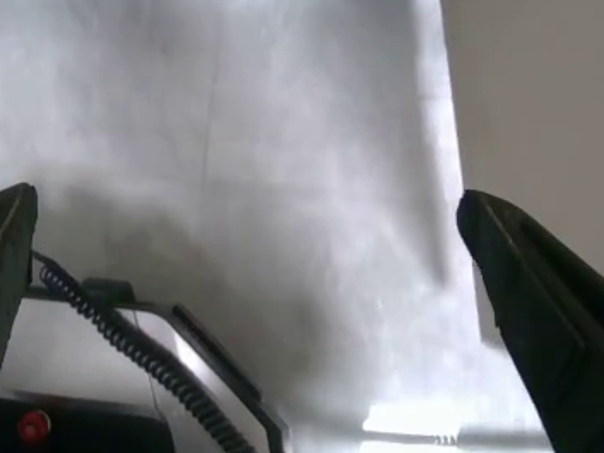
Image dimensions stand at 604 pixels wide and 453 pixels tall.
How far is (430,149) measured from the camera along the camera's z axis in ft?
2.428

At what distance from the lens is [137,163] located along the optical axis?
2.410 ft

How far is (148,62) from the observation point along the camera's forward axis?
735 mm

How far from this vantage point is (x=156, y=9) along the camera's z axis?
735mm

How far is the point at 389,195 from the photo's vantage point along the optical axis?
0.741m

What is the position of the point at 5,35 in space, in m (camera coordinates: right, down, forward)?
(-0.417, -0.273, 0.731)

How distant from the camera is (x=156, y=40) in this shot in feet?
2.412

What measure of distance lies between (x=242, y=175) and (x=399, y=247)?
22.2 cm

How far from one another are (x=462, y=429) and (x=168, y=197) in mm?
484

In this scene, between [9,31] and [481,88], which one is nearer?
[481,88]

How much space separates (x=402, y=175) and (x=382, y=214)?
0.056 m

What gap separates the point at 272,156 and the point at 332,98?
10.7cm

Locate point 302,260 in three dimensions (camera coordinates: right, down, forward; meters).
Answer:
(-0.002, 0.044, 0.737)

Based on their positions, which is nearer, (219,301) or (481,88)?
(481,88)

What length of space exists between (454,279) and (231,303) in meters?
0.285

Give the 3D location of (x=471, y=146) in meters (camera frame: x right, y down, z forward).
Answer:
(0.154, -0.075, 0.548)

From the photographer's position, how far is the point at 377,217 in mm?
741

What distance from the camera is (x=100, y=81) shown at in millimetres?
734

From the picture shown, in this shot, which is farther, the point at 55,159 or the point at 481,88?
the point at 55,159

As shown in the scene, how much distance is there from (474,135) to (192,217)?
1.203ft

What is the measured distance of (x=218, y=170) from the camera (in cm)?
73.6
